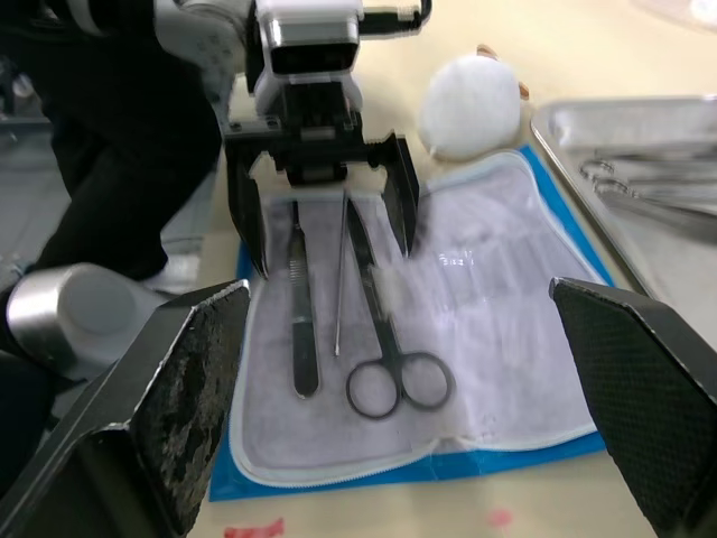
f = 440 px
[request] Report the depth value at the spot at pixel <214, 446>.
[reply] 2.9 inches
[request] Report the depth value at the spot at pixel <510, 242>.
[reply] 9.1 inches
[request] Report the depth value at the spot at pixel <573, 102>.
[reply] 12.9 inches
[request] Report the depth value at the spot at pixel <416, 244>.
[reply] 9.4 inches
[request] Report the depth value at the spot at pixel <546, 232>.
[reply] 9.1 inches
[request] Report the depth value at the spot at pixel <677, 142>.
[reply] 13.2 inches
